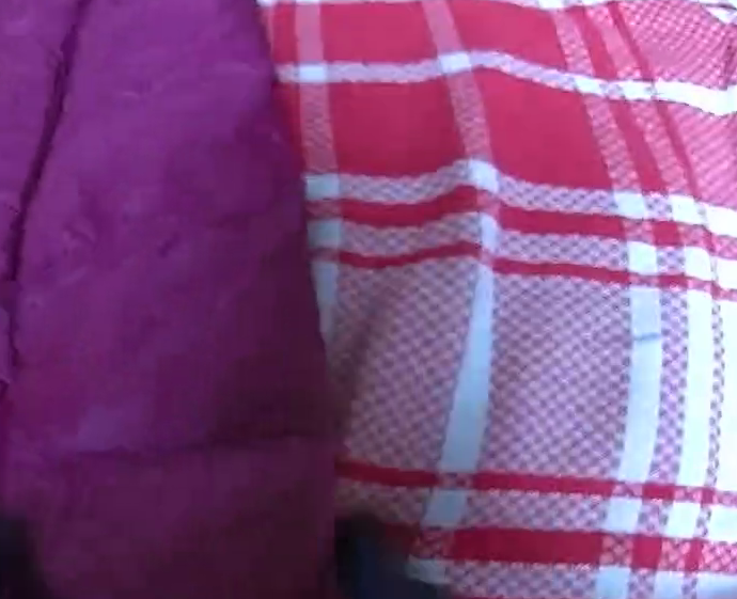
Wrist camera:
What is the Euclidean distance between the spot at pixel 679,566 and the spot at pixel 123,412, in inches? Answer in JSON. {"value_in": 4}
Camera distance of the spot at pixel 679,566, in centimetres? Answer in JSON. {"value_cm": 11}
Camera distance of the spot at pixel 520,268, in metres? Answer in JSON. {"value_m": 0.13}
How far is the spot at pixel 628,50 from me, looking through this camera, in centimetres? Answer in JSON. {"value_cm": 18}
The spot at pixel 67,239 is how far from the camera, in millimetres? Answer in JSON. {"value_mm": 124}
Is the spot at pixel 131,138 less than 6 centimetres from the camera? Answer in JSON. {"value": false}
